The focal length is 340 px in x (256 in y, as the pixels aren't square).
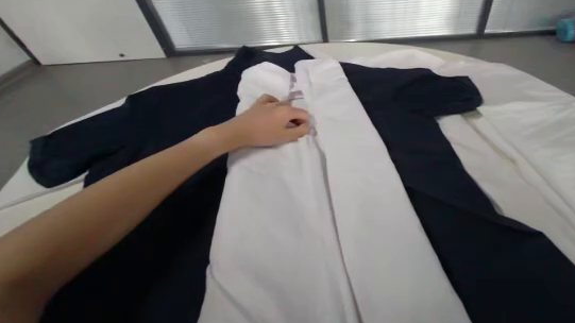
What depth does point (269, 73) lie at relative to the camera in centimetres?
54.9

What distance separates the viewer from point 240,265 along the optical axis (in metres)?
0.35

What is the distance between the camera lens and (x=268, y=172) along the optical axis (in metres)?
0.42

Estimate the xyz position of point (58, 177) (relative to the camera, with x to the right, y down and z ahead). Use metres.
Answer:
(-0.294, 0.018, 0.512)

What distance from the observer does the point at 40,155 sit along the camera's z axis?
0.56m

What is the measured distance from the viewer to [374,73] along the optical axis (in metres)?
0.55

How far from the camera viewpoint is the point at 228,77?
615 millimetres

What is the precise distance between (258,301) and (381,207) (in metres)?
0.14

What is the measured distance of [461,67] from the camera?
53.8cm

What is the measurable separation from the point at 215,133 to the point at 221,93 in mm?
205

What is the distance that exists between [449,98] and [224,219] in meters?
0.37

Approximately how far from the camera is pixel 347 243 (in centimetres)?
34.5

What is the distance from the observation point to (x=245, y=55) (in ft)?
2.14

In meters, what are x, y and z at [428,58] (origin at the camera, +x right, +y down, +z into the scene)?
(0.262, -0.245, 0.562)

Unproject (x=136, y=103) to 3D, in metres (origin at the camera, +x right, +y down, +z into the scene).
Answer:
(-0.253, -0.131, 0.597)
